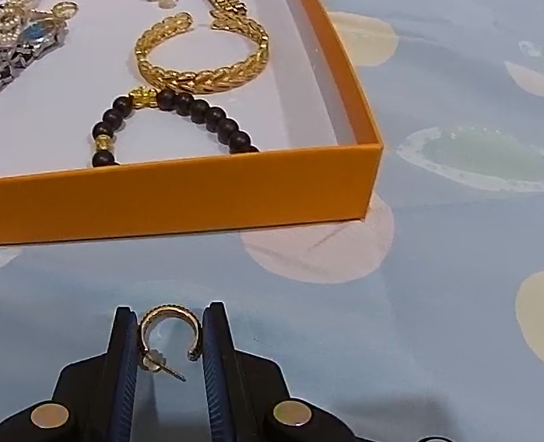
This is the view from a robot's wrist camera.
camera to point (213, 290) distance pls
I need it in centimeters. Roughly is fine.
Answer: 14
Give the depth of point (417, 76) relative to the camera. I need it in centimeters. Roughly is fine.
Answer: 20
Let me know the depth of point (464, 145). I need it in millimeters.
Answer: 174
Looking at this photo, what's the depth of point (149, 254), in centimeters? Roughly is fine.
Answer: 14
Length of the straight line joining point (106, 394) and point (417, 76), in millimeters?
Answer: 180
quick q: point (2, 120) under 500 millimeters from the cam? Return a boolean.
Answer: True
